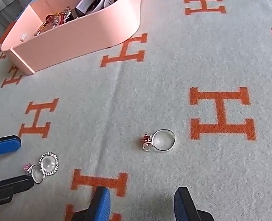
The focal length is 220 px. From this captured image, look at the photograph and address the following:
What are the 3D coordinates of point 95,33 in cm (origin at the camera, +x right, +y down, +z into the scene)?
(-4.1, -8.1, 21.7)

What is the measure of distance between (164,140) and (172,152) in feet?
0.035

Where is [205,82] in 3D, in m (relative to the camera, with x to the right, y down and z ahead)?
(0.055, -0.023, 0.169)

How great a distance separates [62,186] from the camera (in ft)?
0.523

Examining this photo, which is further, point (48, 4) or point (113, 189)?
point (48, 4)

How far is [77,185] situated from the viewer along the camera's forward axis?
0.156 m

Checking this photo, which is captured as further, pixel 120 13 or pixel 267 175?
pixel 120 13

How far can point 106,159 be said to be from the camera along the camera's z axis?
160mm

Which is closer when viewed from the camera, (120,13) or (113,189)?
(113,189)

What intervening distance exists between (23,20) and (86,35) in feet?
0.509

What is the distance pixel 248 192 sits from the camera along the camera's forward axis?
0.115 m

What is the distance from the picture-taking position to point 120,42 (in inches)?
9.11

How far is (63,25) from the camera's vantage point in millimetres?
207

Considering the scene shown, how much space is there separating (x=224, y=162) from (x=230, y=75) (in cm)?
7.4

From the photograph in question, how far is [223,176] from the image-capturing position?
0.413ft

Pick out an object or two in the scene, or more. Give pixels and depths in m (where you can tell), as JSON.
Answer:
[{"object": "brooch", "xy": [49, 164], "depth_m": 0.172}, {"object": "box", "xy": [89, 37], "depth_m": 0.222}, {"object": "pink ring", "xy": [28, 168]}, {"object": "red-stone ring", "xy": [160, 140]}]

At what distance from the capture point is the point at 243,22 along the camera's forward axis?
196mm

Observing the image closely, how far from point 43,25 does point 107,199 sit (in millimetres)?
277
